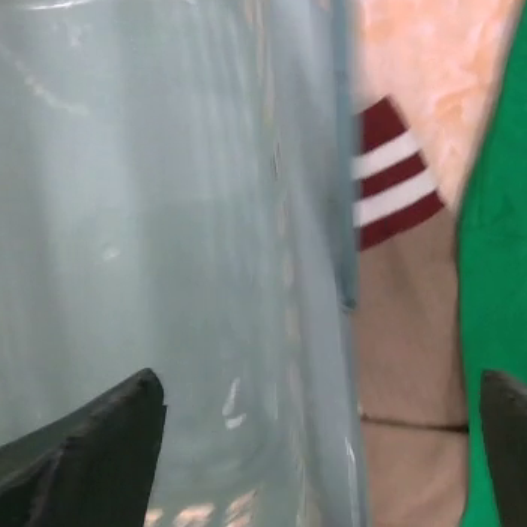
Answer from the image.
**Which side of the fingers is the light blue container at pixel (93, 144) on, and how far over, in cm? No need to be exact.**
Left 11 centimetres

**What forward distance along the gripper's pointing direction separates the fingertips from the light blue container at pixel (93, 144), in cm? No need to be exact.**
~16 centimetres

